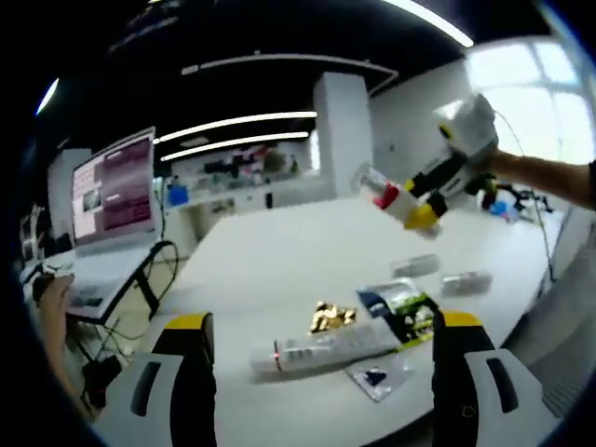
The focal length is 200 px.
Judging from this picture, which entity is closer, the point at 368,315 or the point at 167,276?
the point at 368,315

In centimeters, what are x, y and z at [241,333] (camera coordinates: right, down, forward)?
(-11.6, 15.8, 25.6)

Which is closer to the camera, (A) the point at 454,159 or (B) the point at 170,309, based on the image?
(A) the point at 454,159

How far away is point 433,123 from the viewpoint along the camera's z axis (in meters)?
2.079

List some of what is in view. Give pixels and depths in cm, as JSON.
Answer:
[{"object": "small square sachet", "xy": [375, 376], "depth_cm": 17.5}, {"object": "gold sachet", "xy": [327, 317], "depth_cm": 26.8}, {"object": "pump bottle", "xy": [386, 191], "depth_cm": 23.2}, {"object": "white tube", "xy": [321, 346], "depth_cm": 20.5}, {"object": "white worktop", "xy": [270, 256], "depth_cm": 52.0}]

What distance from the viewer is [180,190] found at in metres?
2.197

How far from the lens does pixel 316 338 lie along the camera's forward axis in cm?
21.9

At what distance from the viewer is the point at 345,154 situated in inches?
106.56

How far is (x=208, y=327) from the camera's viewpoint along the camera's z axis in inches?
3.29

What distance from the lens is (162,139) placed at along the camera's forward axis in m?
3.307

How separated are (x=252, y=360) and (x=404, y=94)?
3.423 m

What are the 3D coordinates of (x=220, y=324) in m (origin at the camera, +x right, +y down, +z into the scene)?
(-0.162, 0.156, 0.272)

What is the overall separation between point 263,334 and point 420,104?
10.295 feet

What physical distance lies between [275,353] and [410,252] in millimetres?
403

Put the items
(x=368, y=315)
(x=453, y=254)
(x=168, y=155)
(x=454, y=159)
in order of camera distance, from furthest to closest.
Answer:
(x=168, y=155)
(x=453, y=254)
(x=368, y=315)
(x=454, y=159)

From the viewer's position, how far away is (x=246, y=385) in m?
0.170

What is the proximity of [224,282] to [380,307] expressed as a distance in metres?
0.328

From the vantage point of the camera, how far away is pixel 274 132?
14.919 feet
